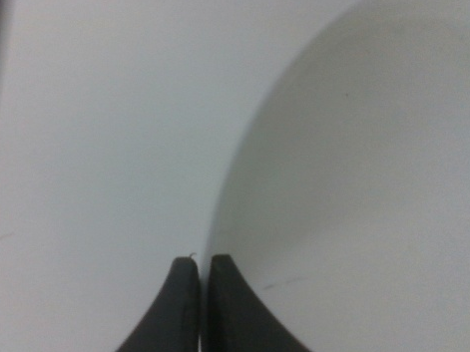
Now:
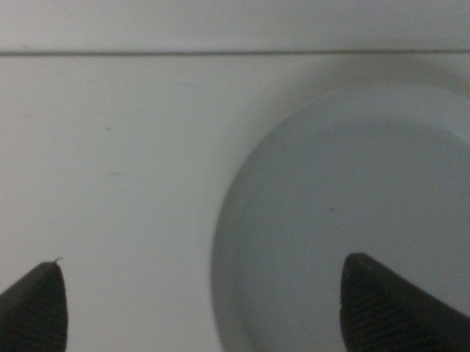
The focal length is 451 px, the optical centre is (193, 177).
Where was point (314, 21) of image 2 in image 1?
out of view
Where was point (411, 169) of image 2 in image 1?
out of view
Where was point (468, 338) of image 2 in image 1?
on the gripper
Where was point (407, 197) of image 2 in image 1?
out of view
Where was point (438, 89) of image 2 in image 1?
out of view
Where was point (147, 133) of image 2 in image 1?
out of view
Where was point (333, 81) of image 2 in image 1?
out of view
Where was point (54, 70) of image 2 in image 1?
out of view
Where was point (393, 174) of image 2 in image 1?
out of view
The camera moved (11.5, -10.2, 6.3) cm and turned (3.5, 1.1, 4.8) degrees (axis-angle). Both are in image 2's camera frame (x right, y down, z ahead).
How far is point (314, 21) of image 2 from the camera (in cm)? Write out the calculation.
Match in image 1: out of view, so can't triangulate
Depth by eye ≈ 23.3 cm
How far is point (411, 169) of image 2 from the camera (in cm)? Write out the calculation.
Match in image 1: out of view, so can't triangulate
Depth by eye ≈ 23.7 cm
